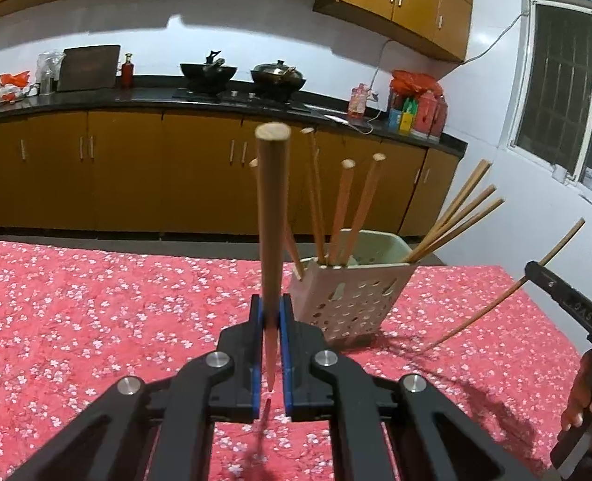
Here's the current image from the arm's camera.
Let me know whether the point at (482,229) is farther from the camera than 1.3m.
Yes
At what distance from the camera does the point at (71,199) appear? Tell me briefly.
Around 1.14m.
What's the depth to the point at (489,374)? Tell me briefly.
Close to 0.34m.
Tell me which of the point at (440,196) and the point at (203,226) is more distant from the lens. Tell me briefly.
The point at (440,196) is more distant.
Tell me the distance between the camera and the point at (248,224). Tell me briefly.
1.58m.
